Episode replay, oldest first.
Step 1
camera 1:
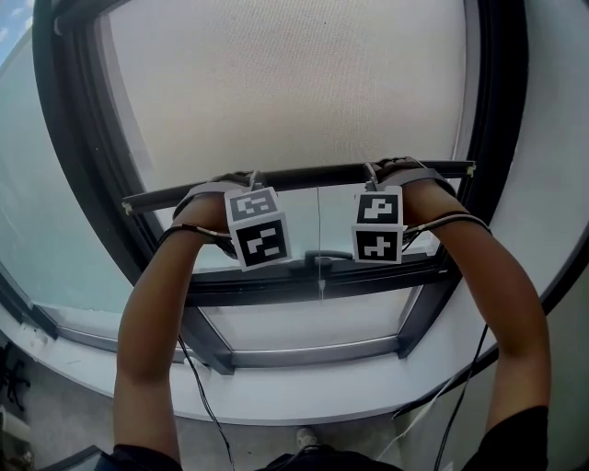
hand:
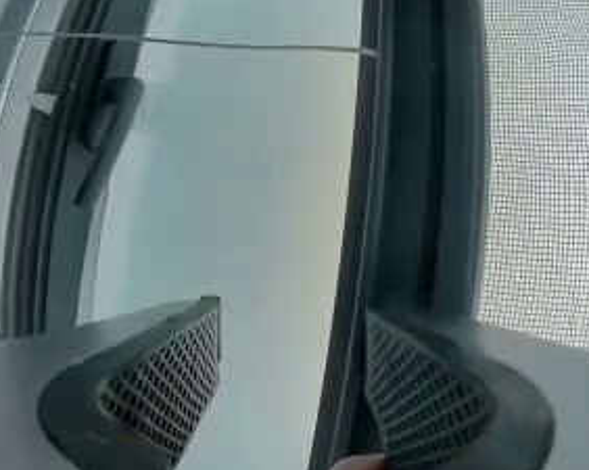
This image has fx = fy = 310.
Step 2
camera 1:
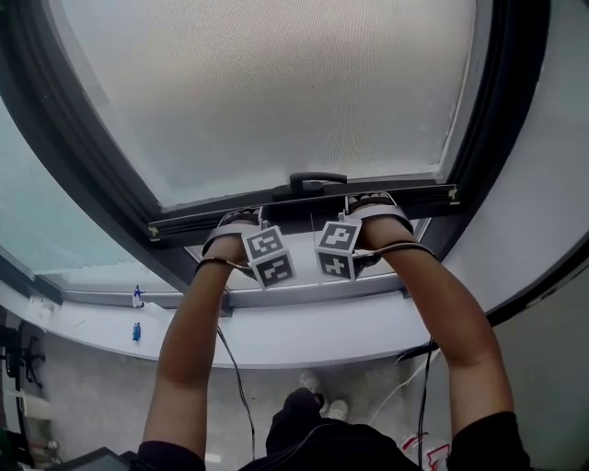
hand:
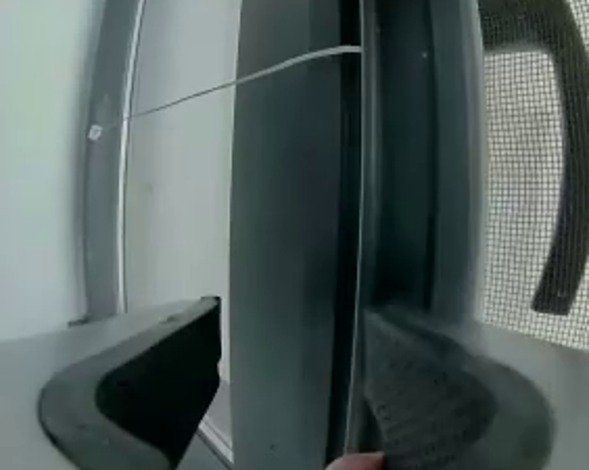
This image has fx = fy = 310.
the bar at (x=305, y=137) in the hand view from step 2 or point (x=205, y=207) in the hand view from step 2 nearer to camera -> The closer one is the bar at (x=305, y=137) in the hand view from step 2.
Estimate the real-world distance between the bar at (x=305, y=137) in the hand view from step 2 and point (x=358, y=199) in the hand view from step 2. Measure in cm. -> I get 3.2 cm.
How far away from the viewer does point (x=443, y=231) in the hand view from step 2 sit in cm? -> Roughly 10.3 cm from the viewpoint.
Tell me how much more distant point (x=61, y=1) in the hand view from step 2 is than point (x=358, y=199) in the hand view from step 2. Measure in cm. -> Something like 37.2 cm.
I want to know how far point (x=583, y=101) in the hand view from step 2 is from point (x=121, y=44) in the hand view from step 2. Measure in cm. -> ~78.8 cm
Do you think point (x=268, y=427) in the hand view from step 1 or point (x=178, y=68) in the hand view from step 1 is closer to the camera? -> Going with point (x=268, y=427) in the hand view from step 1.
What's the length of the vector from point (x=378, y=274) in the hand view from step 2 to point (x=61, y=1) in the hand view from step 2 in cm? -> My estimate is 85.1 cm.
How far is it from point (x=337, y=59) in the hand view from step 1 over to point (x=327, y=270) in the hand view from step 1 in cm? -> Straight line: 13.8 cm.
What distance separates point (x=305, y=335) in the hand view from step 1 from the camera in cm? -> 20.2 cm or so.
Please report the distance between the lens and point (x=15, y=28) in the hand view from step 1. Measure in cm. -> The camera is 55.5 cm from point (x=15, y=28) in the hand view from step 1.
